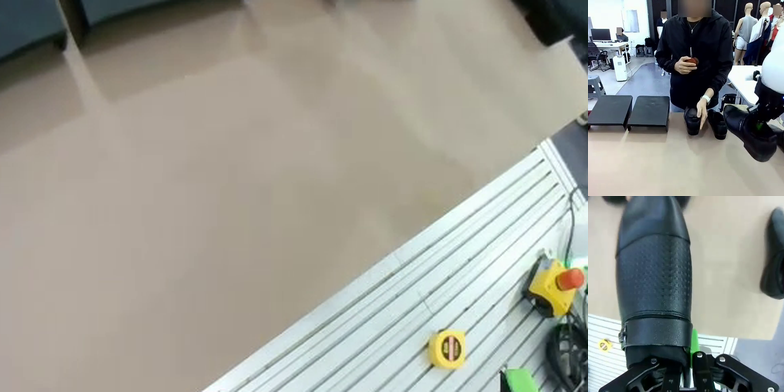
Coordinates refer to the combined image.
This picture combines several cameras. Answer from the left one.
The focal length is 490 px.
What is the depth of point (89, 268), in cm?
41.0
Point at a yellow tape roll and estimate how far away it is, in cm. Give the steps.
Pixel: (448, 349)
Edges: (446, 329), (446, 369)
Span in pixels = 369 − 329 = 40 px
True span ≈ 6.2 cm
Distance from the camera = focal length × true span / span in pixels = 490 × 6.2 / 40 = 76.0 cm
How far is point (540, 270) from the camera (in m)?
0.86
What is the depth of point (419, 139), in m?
0.65
